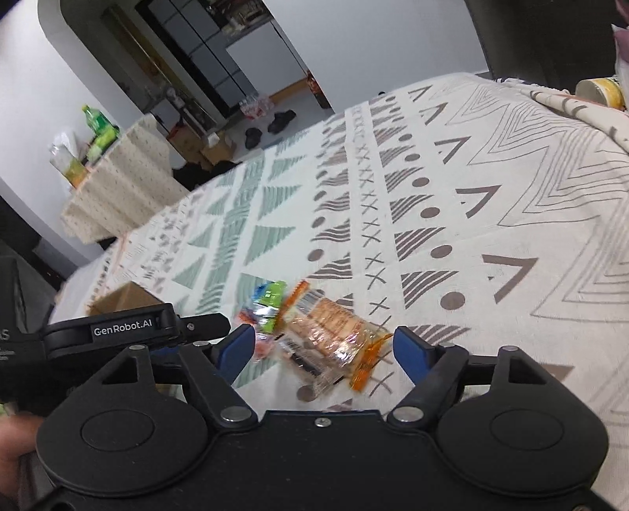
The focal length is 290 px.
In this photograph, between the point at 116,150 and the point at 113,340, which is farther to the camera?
the point at 116,150

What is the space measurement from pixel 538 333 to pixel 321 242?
8.91 inches

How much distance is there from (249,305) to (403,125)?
30.0 centimetres

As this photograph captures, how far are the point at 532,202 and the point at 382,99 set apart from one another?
34.1 cm

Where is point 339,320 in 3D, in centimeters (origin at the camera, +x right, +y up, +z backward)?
(1.3, -4.7, -22.0)

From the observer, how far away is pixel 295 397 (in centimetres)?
21.8

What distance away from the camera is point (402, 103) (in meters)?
0.39

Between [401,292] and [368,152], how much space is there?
0.22 m

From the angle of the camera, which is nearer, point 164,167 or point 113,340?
point 113,340

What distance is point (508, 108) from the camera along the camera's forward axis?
242mm

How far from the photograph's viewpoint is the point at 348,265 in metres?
0.28

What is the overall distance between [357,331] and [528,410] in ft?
0.53

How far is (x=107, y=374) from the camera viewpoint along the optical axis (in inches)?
2.46

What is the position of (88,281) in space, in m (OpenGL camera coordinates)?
(-0.886, -0.083, -0.848)

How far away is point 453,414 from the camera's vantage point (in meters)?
0.05

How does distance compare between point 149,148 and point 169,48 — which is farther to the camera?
point 169,48

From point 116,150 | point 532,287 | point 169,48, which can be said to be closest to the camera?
point 532,287

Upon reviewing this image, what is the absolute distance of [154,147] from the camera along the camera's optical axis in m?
0.93

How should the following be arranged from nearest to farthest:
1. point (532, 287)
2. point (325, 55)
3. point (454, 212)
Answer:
1. point (532, 287)
2. point (454, 212)
3. point (325, 55)

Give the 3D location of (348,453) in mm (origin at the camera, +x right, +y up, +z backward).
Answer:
(5, -36, -46)

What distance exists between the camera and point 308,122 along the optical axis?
5.740 ft

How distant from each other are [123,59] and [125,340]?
360.2cm

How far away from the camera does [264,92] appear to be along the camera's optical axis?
2.39m
